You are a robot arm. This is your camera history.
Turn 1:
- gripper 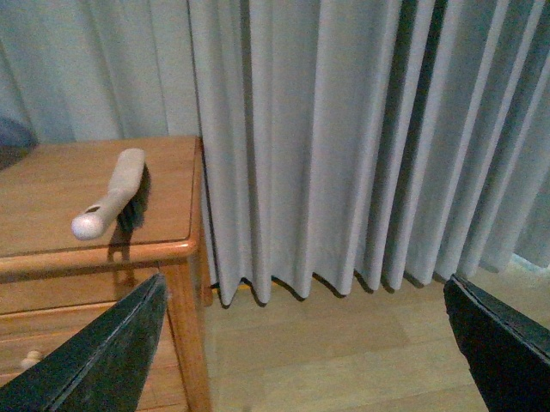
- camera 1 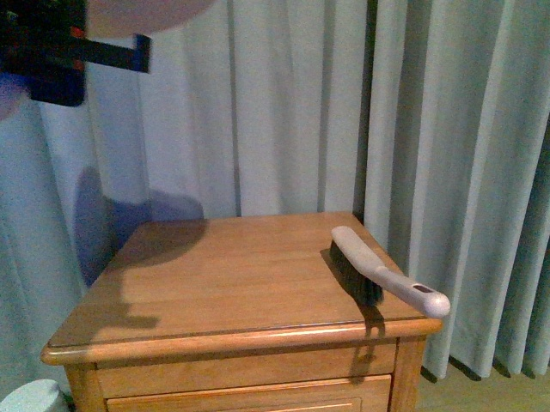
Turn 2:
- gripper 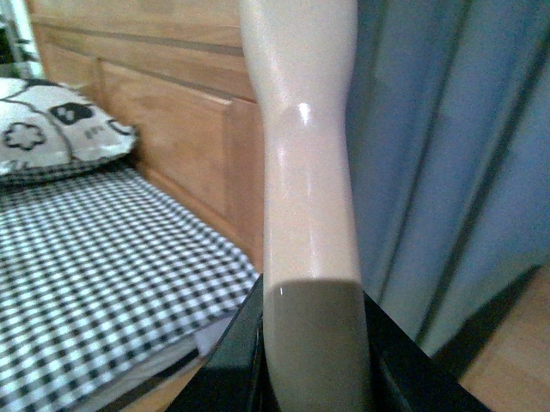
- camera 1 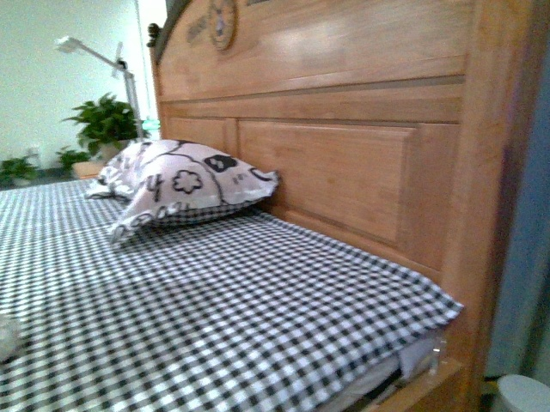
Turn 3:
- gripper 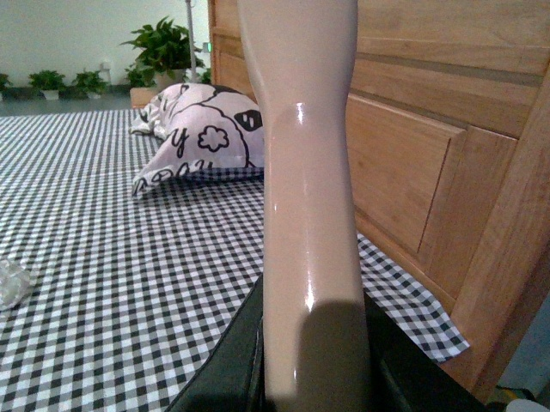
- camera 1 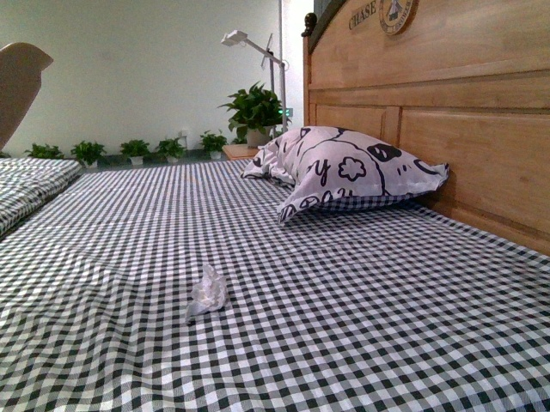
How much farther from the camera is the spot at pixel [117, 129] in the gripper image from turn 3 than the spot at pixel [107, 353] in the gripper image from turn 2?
86.6 centimetres

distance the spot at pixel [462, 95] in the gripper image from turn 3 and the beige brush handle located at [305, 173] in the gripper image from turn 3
44.5 centimetres

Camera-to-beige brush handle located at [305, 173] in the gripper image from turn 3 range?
8.5 centimetres

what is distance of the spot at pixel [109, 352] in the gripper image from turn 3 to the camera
40.1 centimetres

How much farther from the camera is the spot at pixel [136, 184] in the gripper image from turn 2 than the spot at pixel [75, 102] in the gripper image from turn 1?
14.9 centimetres

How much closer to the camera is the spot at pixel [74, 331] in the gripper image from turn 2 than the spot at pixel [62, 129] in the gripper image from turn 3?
82.0 centimetres

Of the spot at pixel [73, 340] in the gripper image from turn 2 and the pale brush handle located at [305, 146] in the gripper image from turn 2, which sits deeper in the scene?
The spot at pixel [73, 340] in the gripper image from turn 2

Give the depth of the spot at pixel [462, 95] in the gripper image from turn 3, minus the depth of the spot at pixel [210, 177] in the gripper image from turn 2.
-18.9 centimetres

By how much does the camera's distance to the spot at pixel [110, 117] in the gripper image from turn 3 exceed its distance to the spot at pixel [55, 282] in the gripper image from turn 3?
92.6 centimetres

